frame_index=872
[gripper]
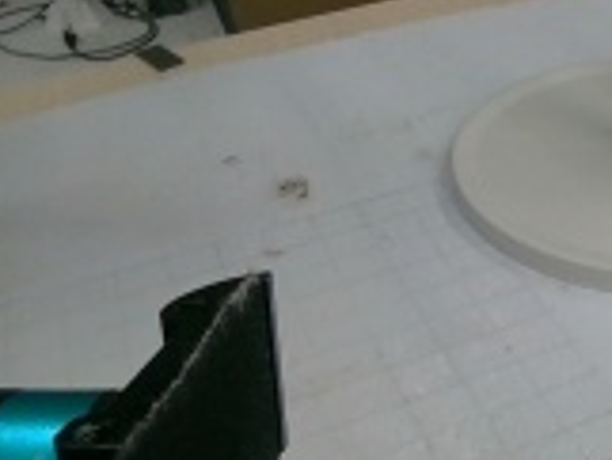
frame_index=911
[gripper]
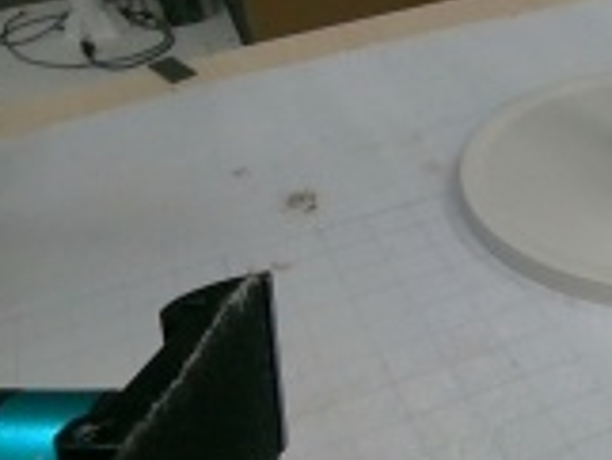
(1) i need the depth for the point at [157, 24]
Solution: 87.9 inches
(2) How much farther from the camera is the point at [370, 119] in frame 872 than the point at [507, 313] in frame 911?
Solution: 6.0 inches
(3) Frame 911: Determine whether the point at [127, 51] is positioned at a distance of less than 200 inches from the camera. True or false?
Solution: True
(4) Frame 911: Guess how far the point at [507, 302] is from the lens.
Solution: 13.8 inches
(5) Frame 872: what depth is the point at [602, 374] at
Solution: 11.8 inches
